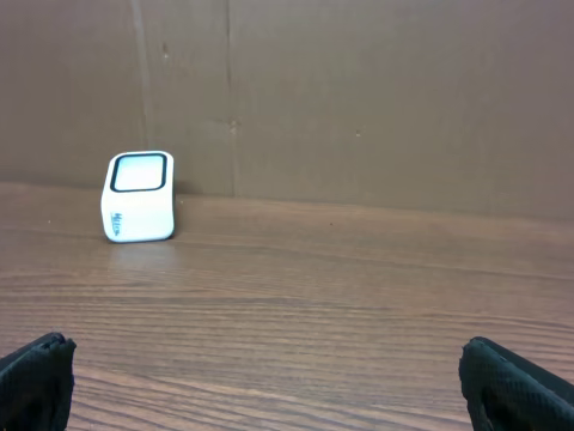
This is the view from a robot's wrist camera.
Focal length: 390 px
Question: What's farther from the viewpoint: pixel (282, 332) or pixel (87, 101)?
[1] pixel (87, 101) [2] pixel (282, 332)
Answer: [1] pixel (87, 101)

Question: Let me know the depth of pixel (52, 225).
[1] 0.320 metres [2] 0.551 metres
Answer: [2] 0.551 metres

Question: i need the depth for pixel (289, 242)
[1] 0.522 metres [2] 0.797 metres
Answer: [1] 0.522 metres

